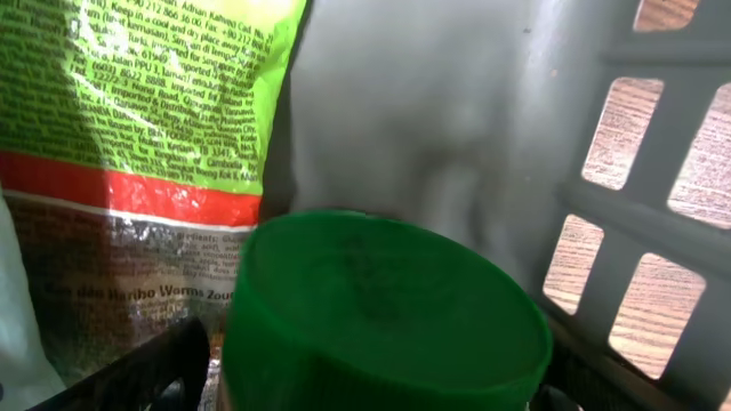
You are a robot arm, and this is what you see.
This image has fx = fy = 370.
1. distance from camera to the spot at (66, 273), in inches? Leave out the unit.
3.2
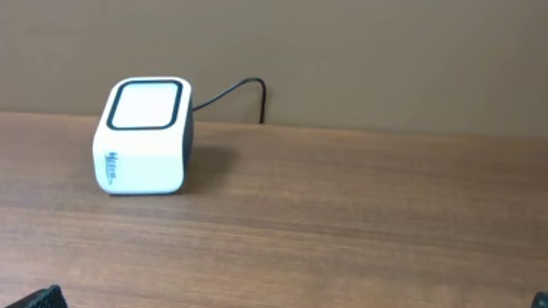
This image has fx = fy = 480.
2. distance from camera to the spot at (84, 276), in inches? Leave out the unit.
15.3
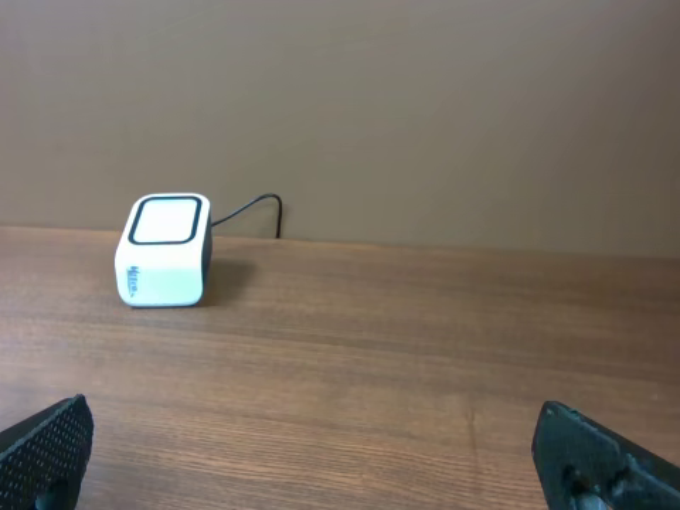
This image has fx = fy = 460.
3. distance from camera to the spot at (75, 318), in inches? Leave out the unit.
17.8
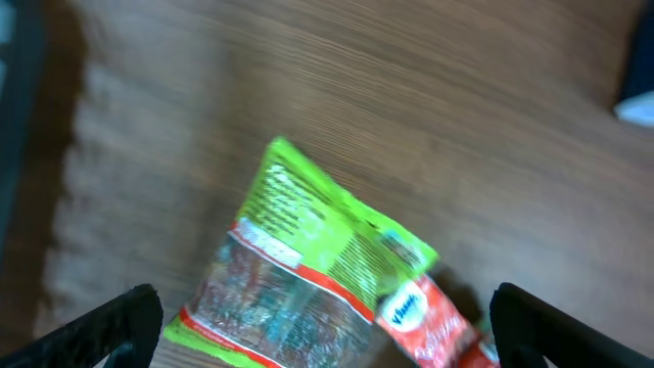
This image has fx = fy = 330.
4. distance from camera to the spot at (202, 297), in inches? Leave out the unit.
9.0
